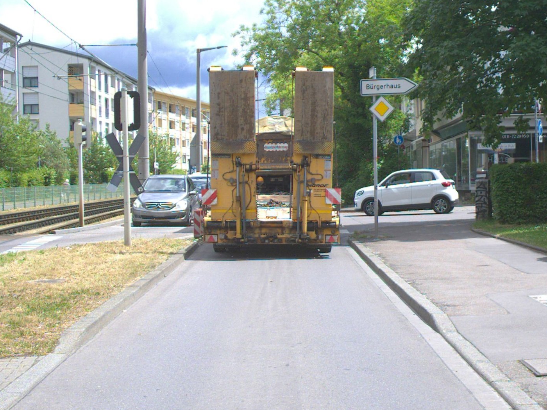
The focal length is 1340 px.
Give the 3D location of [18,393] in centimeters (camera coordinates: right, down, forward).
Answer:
(-177, 130, 932)

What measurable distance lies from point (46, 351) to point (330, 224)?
13.4 metres

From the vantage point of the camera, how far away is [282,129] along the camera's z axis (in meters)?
35.3

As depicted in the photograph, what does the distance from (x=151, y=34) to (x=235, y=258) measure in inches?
1313

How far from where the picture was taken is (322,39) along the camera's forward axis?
5565 cm

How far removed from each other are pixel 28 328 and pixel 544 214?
2090cm

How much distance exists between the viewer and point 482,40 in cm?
3125

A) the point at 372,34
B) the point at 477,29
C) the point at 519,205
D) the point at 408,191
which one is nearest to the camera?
the point at 519,205

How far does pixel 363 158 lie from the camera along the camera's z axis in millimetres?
58788

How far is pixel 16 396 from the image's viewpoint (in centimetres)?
918

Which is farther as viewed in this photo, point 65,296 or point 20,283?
point 20,283

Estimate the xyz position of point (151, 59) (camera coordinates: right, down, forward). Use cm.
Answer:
(-516, -610, 5662)

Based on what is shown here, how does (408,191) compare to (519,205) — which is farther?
(408,191)

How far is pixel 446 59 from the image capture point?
33.7 metres

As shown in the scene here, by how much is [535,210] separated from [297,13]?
103ft

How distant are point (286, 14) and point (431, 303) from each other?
4598 centimetres

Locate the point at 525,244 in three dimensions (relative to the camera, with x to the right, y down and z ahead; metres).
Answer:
(4.66, 0.72, 24.69)

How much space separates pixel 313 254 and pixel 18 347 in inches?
562

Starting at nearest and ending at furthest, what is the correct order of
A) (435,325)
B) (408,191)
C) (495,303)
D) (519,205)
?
(435,325), (495,303), (519,205), (408,191)

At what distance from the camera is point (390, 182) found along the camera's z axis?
4619 centimetres

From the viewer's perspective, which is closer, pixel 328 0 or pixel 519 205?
pixel 519 205

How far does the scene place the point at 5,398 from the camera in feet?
29.7

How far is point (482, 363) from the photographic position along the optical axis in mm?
10647
